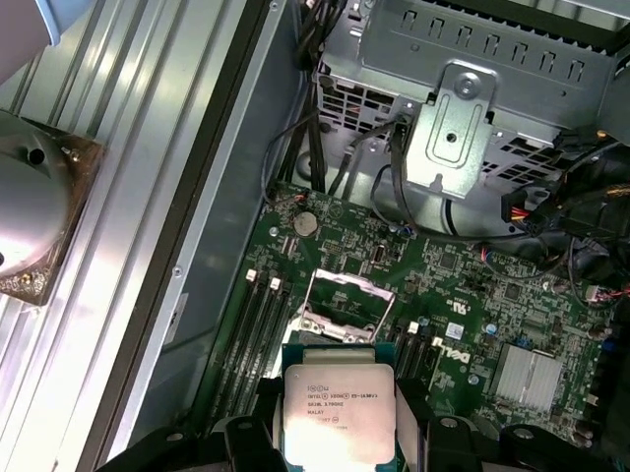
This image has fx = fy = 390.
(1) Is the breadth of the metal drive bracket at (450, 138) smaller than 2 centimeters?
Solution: No
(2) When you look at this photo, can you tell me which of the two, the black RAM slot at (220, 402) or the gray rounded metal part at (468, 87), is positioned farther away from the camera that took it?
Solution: The black RAM slot
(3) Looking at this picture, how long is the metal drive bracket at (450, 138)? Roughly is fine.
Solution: 8 centimeters
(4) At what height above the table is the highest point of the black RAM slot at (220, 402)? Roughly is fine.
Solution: 3 centimeters
